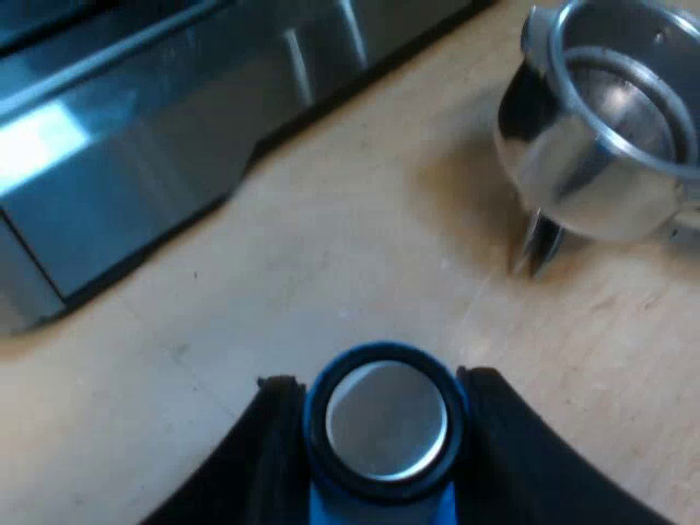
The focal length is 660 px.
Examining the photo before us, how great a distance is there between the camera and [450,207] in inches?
8.61

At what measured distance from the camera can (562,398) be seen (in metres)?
0.192

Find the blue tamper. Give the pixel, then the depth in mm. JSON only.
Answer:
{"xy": [385, 421], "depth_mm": 97}

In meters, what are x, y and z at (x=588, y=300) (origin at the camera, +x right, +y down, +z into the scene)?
(0.072, 0.007, 0.210)

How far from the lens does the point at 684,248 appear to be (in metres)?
0.225

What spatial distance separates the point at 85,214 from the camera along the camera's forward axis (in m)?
0.156

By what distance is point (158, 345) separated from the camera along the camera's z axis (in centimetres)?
18.2

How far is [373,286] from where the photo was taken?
201 millimetres

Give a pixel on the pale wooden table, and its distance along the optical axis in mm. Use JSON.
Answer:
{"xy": [328, 273], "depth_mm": 200}

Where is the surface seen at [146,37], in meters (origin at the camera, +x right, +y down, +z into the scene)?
(-0.050, -0.057, 0.158)

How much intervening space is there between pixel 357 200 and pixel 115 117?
0.084 m

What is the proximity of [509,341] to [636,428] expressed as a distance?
1.67 inches

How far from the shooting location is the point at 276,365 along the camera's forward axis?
18.4 cm

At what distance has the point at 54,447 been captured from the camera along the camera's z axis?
0.545 feet

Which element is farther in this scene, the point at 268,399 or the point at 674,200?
the point at 674,200

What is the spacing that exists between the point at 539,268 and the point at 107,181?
0.128 m

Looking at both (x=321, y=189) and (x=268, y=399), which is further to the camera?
(x=321, y=189)

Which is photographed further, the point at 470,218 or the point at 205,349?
the point at 470,218

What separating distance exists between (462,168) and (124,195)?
115 millimetres
